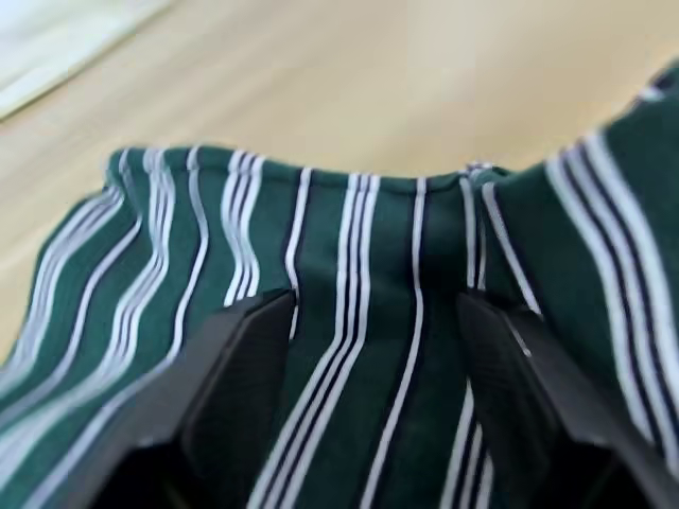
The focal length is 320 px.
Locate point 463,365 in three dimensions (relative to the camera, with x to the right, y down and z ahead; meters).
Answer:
(0.034, 0.026, 0.090)

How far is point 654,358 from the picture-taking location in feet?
0.210

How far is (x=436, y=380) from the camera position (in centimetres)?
9.2

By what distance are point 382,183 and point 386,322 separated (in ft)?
0.151

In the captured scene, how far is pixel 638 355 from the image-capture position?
0.066 m

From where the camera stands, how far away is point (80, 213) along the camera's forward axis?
0.155 m

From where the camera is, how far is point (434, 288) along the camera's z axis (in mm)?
100

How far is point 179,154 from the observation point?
0.131 m

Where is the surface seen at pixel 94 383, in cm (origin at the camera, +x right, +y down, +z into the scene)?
(-9.9, 4.5, 13.0)

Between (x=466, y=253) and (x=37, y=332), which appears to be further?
(x=37, y=332)

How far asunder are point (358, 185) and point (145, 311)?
9.9 cm

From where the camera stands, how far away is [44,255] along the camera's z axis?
6.01 inches

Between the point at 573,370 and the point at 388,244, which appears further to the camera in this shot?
the point at 388,244

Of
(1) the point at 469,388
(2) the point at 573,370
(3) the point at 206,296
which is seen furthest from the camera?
(3) the point at 206,296

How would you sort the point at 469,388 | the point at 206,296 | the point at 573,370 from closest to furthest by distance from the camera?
the point at 573,370, the point at 469,388, the point at 206,296

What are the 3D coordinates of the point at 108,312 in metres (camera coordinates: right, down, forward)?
(-0.100, 0.017, 0.139)

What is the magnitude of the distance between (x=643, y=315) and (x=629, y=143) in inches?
1.44

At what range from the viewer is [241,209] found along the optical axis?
0.391 feet

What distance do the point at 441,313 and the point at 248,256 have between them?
7.0cm

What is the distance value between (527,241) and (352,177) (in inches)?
2.27

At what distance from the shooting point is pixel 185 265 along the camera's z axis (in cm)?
13.1

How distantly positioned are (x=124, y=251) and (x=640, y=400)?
180mm
